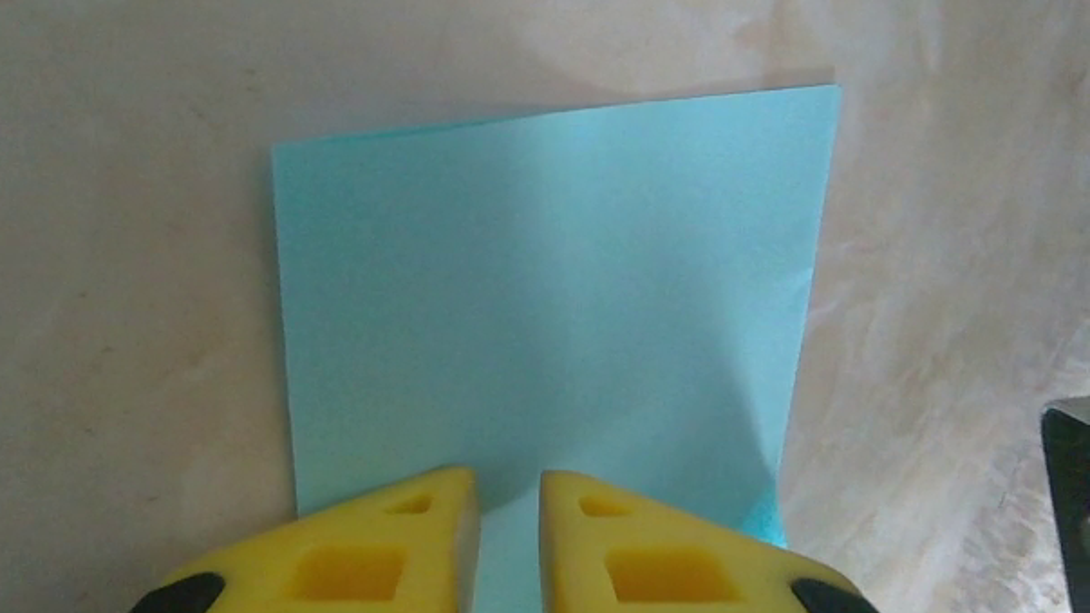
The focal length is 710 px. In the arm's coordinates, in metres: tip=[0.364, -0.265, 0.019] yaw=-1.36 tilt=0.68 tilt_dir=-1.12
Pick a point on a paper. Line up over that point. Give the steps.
Paper: pixel (521, 297)
Going straight down, the gripper lands at: (491, 492)
Gap right in the picture ≈ 0.005 m
Gap up in the picture ≈ 0.028 m
Picture right, in the arm's axes = (cos(yaw), sin(yaw)) = (cos(-1.36), sin(-1.36)) = (0.209, -0.978)
Picture up, in the arm's axes = (-sin(yaw), cos(yaw)) = (0.978, 0.209)
Move = gap right · picture right + gap up · picture up = 0.005 · (0.209, -0.978) + 0.028 · (0.978, 0.209) = (0.028, 0.001) m
New position = tip + move = (0.364, -0.265) + (0.028, 0.001) = (0.392, -0.264) m
Distance to move = √(0.028² + 0.001²) = 0.028 m
Already lined up (within 0.02 m)? 0.028 ≥ 0.02, so no
